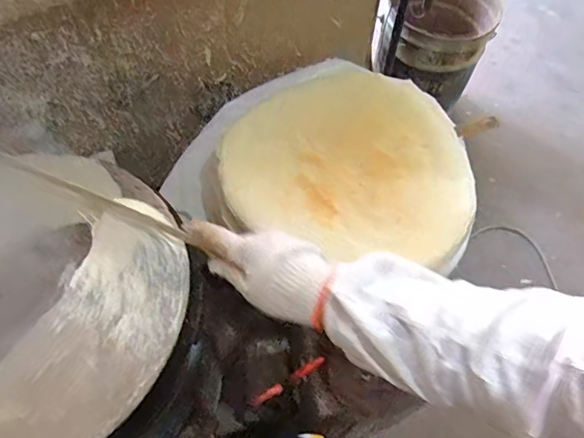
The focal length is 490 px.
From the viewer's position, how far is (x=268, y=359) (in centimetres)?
105.2

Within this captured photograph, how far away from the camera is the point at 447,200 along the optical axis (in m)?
0.737

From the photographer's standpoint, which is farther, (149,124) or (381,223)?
(149,124)

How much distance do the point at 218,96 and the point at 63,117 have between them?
0.980 ft

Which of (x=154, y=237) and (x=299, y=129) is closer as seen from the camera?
(x=154, y=237)

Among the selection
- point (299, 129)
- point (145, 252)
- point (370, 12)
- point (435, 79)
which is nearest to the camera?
point (145, 252)

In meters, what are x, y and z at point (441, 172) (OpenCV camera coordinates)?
(0.233, -0.072, 0.765)

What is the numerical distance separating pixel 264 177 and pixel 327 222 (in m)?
0.115

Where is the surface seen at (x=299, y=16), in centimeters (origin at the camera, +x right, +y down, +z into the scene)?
(1.4, -38.8, 94.4)

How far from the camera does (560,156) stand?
4.975ft

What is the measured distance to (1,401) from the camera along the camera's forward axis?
47.3 centimetres

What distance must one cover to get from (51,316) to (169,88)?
0.573 m

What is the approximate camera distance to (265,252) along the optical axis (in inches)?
18.70

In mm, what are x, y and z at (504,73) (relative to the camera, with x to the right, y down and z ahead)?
(727, -498, 1685)

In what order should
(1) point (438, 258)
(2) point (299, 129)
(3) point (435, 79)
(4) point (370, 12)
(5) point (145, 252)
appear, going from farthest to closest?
(3) point (435, 79) > (4) point (370, 12) > (2) point (299, 129) > (1) point (438, 258) > (5) point (145, 252)

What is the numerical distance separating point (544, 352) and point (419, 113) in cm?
53.6

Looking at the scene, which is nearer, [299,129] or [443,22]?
[299,129]

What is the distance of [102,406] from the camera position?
47.5 cm

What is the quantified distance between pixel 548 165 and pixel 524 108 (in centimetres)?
24.7

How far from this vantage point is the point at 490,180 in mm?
1473

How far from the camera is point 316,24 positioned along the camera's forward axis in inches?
38.63

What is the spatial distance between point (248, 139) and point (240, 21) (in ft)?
0.823

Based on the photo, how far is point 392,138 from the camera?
0.805 m
